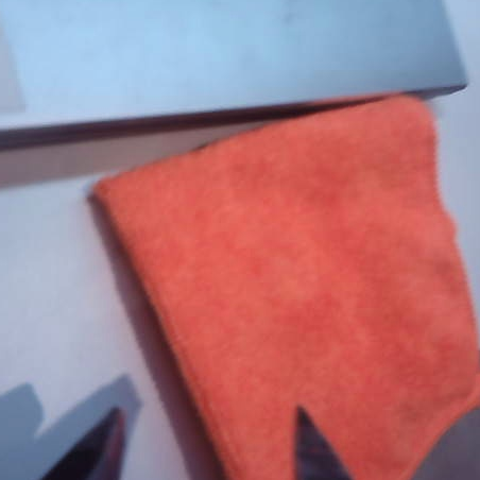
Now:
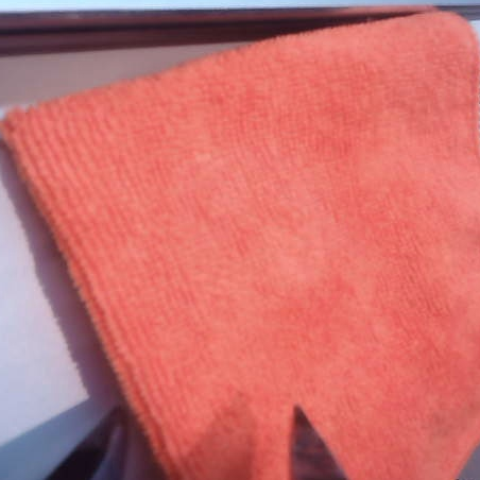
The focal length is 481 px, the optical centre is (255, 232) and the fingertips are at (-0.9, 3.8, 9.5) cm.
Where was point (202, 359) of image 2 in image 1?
[231, 349]
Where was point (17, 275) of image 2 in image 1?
[101, 286]
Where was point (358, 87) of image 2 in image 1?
[341, 155]
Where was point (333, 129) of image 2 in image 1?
[323, 185]
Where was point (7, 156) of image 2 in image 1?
[100, 208]
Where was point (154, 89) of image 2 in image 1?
[197, 161]
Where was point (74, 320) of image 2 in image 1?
[142, 318]
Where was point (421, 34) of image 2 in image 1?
[387, 116]
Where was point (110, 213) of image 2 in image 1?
[169, 247]
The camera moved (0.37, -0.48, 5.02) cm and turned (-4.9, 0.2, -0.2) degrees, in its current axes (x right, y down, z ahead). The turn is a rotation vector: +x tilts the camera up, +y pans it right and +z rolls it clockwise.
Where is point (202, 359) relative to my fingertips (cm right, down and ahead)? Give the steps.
In image 1: (231, 349)
Lens distortion: small
Without the rotation = (231, 349) rotated by (4.9, -0.2, 0.2) degrees = (229, 306)
Shift in y = 306 − 359 = -53 px
Pixels from centre = 306 − 232 = 74 px
Depth = (focal length × move down − pixels from centre × move ahead) ÷ shift = (481 × (-0.48) − 74 × 5.02) ÷ (-53) = (-230.88 − 371.48) ÷ (-53) = -602.36 ÷ (-53) = 11.4 cm
Right of the camera = (x − centre x) × depth ÷ focal length = (202 − 255) × 11.4 ÷ 481 = -1.3 cm
Down from the camera = (y − centre y) × depth ÷ focal length = (359 − 232) × 11.4 ÷ 481 = 3.0 cm
From the fingertips = (right, down, depth) − fingertips = (-1.3, 3.0, 11.4) − (-0.9, 3.8, 9.5) = (-0.4, -0.8, 1.9) cm
Between the fingers? no
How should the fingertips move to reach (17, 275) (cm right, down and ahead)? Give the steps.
In image 1: (101, 286)
Lens distortion: small
Without the rotation = (101, 286) rotated by (4.9, -0.2, 0.2) degrees = (100, 244)
Shift in x = 100 − 17 = 83 px
Pixels from centre = 100 − 255 = -155 px
Depth = (focal length × move right − pixels from centre × move ahead) ÷ shift = (481 × 0.37 − (-155) × 5.02) ÷ 83 = (177.97 − (-778.1)) ÷ 83 = 956.07 ÷ 83 = 11.5 cm
Right of the camera = (x − centre x) × depth ÷ focal length = (17 − 255) × 11.5 ÷ 481 = -5.7 cm
Down from the camera = (y − centre y) × depth ÷ focal length = (275 − 232) × 11.5 ÷ 481 = 1.0 cm
From the fingertips = (right, down, depth) − fingertips = (-5.7, 1.0, 11.5) − (-0.9, 3.8, 9.5) = (-4.8, -2.8, 2.0) cm
Between the fingers? no
